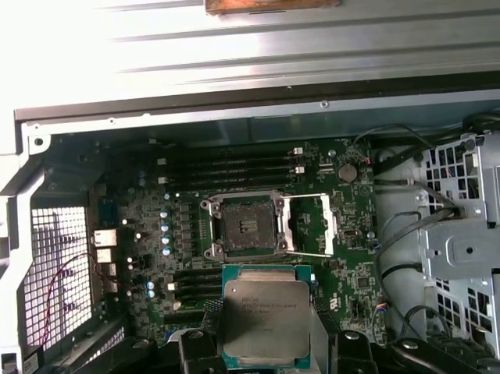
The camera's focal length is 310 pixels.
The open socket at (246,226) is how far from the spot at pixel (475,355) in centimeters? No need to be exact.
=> 24 cm
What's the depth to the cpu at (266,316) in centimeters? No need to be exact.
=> 16 cm
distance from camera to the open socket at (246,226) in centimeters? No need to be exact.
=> 34 cm
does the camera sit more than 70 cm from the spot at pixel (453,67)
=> nope
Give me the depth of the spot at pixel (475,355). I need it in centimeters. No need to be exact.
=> 26 cm
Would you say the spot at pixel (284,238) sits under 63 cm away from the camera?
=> yep
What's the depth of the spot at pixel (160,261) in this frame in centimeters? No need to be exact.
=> 35 cm
